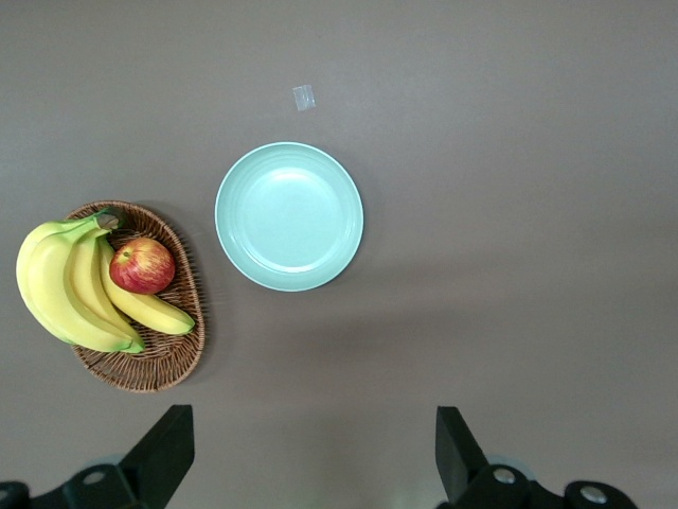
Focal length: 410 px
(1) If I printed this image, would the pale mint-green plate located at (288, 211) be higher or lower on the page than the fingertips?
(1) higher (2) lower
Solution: (1) higher
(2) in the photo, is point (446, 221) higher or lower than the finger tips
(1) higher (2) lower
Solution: (1) higher
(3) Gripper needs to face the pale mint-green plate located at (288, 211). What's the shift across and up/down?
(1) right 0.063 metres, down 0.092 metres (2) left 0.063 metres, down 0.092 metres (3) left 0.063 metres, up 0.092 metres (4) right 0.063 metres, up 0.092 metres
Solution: (3) left 0.063 metres, up 0.092 metres
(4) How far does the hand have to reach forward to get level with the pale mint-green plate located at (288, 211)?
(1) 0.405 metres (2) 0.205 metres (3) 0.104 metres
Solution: (1) 0.405 metres
